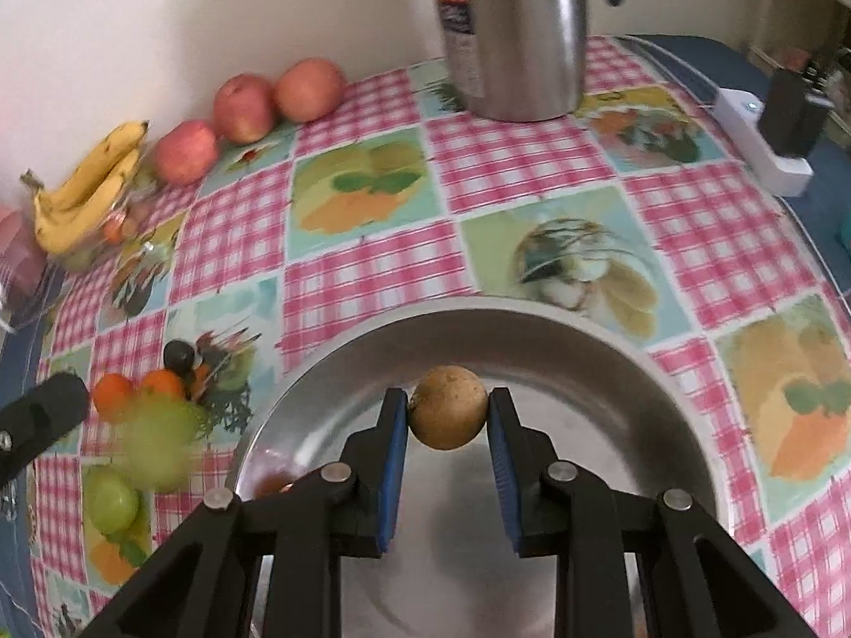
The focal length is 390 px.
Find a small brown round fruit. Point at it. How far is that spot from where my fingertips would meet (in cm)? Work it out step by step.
Where the fingertips would meet: at (446, 407), depth ≈ 12.9 cm
Small brown round fruit: at (446, 418), depth ≈ 11.0 cm
Forward = object depth - fingertip depth = 11.0 - 12.9 = -1.9 cm
Right of the fingertips ≈ 0.0 cm
Down from the fingertips ≈ -0.2 cm
Distance = √(forward² + right² + down²) = √((-1.9)² + 0.0² + (-0.2)²) = 1.9 cm
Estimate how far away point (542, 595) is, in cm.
13.7
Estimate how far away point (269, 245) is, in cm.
27.2
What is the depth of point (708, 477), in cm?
12.3
